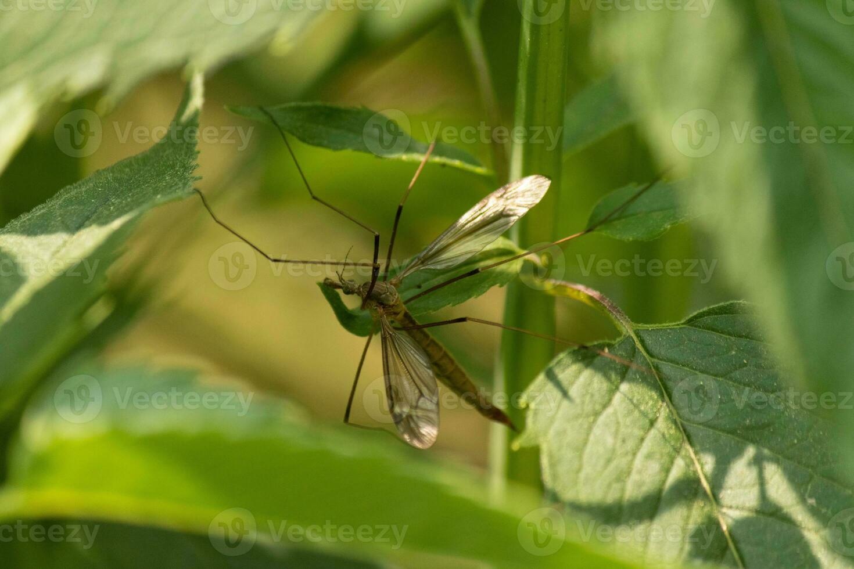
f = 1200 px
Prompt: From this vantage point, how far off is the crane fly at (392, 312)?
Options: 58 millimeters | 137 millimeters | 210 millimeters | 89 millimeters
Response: 137 millimeters

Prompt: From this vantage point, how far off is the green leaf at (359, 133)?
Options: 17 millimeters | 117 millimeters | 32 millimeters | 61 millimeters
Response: 117 millimeters

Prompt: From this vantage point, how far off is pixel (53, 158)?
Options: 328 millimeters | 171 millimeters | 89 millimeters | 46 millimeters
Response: 171 millimeters

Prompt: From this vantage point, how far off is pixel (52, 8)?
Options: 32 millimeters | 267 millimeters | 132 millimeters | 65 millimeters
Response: 132 millimeters

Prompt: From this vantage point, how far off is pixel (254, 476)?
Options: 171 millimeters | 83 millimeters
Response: 83 millimeters

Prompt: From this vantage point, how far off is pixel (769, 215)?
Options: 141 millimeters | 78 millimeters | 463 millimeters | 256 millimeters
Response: 78 millimeters

